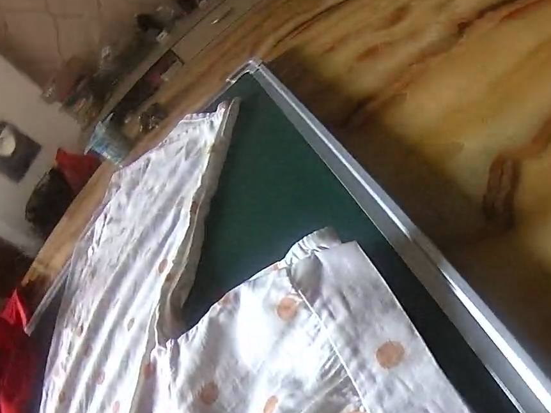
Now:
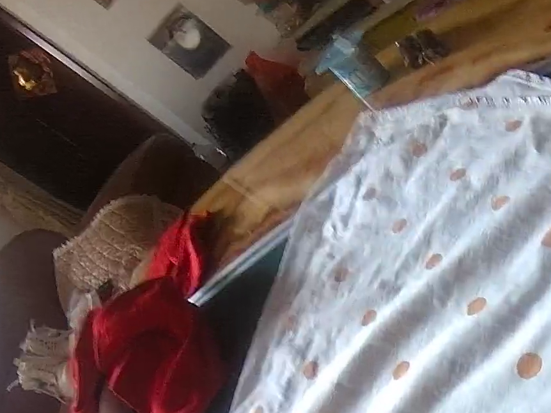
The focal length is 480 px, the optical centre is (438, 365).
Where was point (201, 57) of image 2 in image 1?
[18, 162]
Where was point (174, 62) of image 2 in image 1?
out of view
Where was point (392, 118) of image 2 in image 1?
[129, 171]
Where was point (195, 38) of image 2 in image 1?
[11, 144]
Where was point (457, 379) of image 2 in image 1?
[136, 292]
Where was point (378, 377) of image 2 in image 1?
[107, 314]
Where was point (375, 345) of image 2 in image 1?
[105, 297]
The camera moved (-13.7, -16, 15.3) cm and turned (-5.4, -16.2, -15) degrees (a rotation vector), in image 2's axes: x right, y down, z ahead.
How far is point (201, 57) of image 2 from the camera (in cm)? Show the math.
In image 1: (18, 162)
Lens distortion: too large to triangulate
Depth by eye ≈ 163.2 cm
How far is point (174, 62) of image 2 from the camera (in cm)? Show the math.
In image 1: out of view, so can't triangulate
Depth by eye ≈ 161.8 cm
